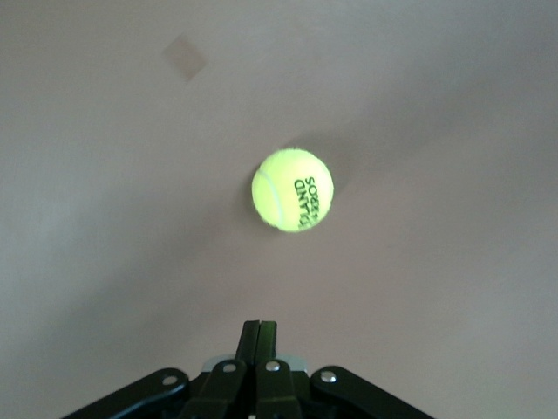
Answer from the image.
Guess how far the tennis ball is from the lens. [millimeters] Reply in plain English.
Roughly 259 millimeters from the viewpoint.
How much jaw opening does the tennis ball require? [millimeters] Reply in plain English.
The tennis ball: about 66 millimeters.
